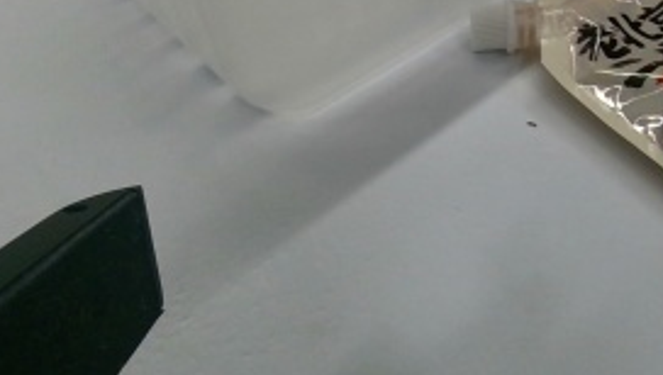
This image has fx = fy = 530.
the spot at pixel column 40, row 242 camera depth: 7.4 centimetres
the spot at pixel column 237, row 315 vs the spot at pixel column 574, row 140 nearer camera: the spot at pixel column 237, row 315
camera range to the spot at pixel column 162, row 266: 16.8 centimetres
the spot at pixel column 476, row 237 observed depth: 16.2 centimetres
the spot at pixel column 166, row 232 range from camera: 17.5 centimetres
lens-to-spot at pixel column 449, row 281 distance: 15.4 centimetres
